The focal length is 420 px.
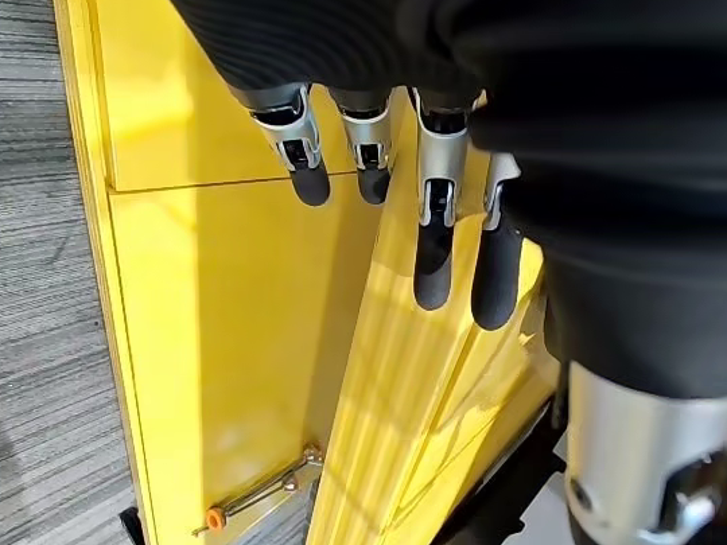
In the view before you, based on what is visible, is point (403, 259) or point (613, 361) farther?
point (403, 259)

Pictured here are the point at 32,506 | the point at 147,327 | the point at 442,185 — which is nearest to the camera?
the point at 442,185

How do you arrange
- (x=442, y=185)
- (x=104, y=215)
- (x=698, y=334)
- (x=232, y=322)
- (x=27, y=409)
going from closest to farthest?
(x=698, y=334), (x=442, y=185), (x=104, y=215), (x=232, y=322), (x=27, y=409)

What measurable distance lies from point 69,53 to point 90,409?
0.617 metres

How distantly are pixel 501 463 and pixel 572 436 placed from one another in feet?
1.128

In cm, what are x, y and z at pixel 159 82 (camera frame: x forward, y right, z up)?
(38.7, -17.3, 16.2)

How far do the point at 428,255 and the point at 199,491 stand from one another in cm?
78.7

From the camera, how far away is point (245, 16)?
7.4cm

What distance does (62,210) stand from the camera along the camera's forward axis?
0.580 metres

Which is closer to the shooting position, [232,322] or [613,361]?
[613,361]

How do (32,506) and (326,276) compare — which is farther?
(32,506)

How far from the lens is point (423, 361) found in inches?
5.70

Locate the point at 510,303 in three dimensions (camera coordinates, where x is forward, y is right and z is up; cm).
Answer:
(12.1, 4.4, -0.9)

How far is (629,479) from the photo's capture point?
2.58 inches

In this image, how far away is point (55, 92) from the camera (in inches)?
20.39

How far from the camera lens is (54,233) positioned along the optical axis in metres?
0.587

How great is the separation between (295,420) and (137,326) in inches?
17.34

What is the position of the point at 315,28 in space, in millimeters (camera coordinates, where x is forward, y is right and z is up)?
(73, -8, 40)

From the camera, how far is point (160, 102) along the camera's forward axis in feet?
1.299

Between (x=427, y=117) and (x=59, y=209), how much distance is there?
2.031 ft

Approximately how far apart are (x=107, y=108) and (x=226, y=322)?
0.959 ft

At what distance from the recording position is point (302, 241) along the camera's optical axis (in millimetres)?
606

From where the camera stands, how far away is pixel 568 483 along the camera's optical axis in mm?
78
